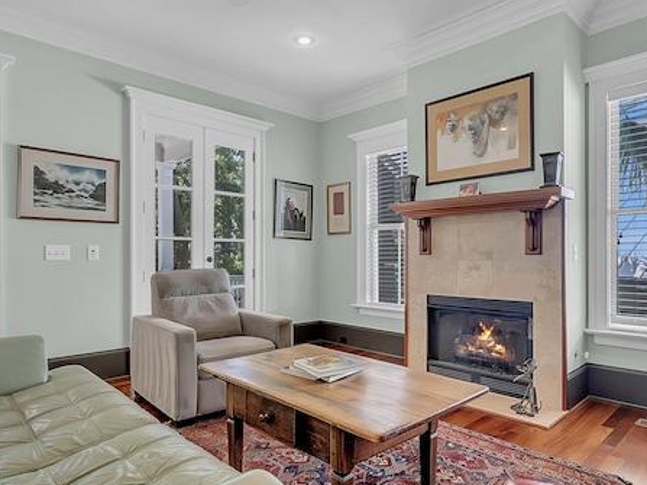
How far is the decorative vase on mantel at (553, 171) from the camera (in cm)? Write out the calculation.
Edge pixels: (552, 151), (552, 186)
Real span ~ 22.5 cm
Apparent span = 186 - 151 = 35 px
Focal length ~ 440 px
Depth = focal length * real span / apparent span = 440 * 22.5 / 35 = 282.9 cm
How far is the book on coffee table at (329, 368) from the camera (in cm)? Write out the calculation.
Edge pixels: (287, 366), (361, 370)
Real span ~ 34.3 cm
Apparent span = sqrt((361 - 287)**2 + (370 - 366)**2) = 74 px
Depth = focal length * real span / apparent span = 440 * 34.3 / 74 = 203.9 cm
